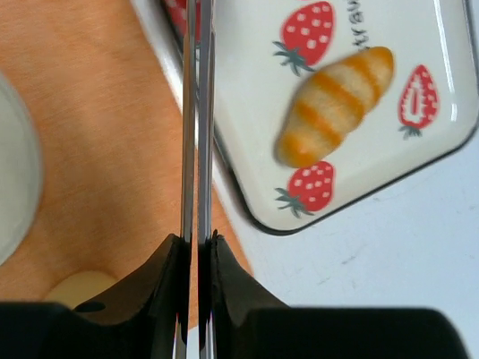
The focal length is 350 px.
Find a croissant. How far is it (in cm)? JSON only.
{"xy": [331, 104], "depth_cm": 28.5}
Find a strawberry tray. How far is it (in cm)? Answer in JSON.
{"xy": [277, 34], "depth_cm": 29.4}
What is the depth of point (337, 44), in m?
0.308
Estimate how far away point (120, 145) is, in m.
0.279
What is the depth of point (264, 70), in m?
0.299
